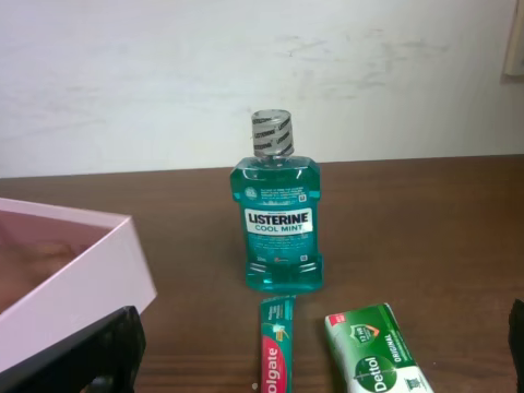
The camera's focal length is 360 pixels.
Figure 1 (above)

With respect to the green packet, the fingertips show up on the left side of the frame.
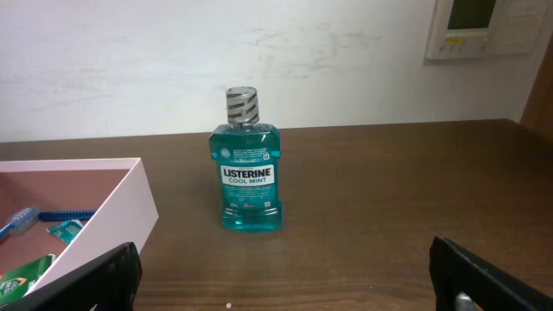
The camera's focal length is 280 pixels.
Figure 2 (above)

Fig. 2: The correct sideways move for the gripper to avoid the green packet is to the right.
